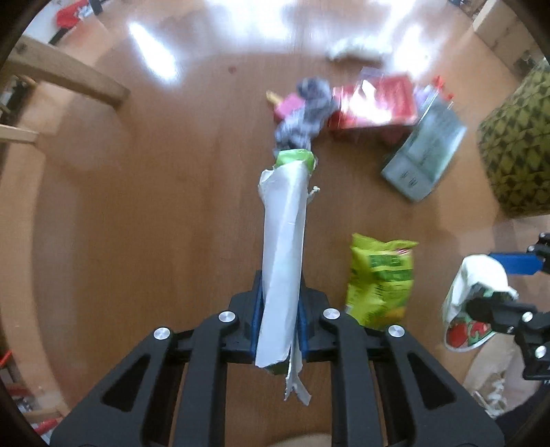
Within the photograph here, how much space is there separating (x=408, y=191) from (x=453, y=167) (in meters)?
0.10

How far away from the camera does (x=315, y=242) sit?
17.7 centimetres

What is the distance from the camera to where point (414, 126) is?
0.490 feet

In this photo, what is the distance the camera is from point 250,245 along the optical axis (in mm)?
177

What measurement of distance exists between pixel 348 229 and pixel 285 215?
104mm

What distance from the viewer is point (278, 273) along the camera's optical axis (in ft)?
0.28

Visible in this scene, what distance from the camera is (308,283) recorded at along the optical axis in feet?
0.56

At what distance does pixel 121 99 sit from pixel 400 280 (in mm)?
392

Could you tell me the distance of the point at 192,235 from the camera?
178 millimetres

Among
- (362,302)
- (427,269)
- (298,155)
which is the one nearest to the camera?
(298,155)

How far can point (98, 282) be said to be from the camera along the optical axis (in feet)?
0.56

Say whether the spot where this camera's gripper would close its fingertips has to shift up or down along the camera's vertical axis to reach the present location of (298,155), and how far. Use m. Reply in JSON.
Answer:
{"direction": "up", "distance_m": 0.069}

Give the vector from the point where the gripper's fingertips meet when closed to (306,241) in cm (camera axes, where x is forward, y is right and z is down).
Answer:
(4.6, 2.6, -1.9)

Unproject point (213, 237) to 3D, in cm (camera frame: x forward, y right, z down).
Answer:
(17.8, -5.5, 1.2)

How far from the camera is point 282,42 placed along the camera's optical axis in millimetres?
212

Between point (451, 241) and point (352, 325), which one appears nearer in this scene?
point (352, 325)

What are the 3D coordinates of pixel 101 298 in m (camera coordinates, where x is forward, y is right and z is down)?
(0.168, -0.199, 0.086)

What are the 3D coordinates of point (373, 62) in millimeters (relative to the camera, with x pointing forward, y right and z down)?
(208, 136, -225)

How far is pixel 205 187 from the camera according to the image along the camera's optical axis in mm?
184

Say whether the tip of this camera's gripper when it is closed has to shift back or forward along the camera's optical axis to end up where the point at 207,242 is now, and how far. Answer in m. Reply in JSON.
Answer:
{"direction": "forward", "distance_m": 0.047}

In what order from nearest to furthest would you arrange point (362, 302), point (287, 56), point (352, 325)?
point (352, 325), point (362, 302), point (287, 56)

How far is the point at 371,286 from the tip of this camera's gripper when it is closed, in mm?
75

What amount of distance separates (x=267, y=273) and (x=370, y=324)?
0.11 metres

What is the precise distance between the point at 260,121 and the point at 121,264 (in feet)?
0.67

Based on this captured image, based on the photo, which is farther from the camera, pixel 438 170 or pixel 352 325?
pixel 438 170

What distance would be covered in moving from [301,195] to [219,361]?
0.08 meters

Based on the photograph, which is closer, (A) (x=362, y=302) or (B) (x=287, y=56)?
(A) (x=362, y=302)
